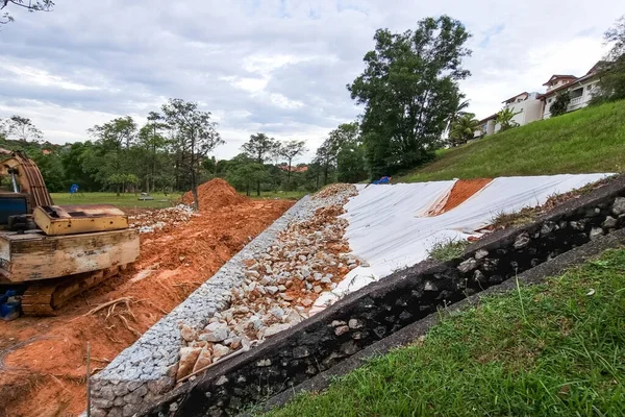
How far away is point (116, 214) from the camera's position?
5711mm

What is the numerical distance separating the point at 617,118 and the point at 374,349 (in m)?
11.4

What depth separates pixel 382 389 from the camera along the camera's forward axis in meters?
1.66

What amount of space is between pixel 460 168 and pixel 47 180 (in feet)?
137

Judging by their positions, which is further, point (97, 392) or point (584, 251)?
point (97, 392)

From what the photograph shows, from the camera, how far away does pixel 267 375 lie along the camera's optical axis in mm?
2486

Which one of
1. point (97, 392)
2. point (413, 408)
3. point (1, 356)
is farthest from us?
point (1, 356)

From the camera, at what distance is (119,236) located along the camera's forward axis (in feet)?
17.9

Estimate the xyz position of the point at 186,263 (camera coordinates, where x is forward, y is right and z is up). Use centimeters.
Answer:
(700, -295, -128)

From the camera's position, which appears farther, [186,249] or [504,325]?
[186,249]

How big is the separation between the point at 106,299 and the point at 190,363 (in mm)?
3348

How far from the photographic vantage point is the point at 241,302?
15.3 ft

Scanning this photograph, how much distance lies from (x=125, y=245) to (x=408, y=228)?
213 inches

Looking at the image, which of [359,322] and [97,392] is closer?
[359,322]

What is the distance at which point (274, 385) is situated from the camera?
2463mm

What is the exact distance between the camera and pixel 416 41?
67.2 ft

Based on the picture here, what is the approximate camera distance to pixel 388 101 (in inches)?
747

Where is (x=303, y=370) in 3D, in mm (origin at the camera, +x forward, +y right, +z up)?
(2463, -73, -1340)

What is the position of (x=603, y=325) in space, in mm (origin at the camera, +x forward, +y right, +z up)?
(1501, 1468, -591)

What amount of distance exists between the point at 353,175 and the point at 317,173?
573cm

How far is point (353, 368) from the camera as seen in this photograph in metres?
2.01

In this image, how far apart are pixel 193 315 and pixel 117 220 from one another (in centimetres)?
274

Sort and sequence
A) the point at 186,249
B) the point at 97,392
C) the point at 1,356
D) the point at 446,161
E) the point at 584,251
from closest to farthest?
1. the point at 584,251
2. the point at 97,392
3. the point at 1,356
4. the point at 186,249
5. the point at 446,161
